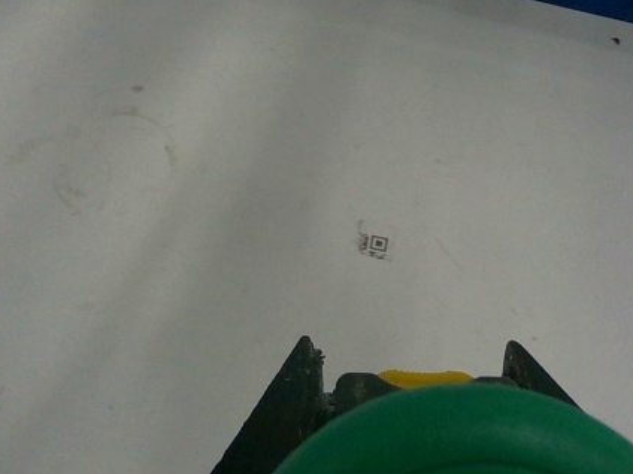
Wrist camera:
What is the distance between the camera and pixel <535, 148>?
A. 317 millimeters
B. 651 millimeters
A
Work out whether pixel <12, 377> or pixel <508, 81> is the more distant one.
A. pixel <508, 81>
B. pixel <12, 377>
A
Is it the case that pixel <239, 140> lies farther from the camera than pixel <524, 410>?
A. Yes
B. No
A
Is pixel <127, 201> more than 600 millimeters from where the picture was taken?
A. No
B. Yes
A
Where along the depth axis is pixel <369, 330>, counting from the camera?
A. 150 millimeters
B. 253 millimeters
B
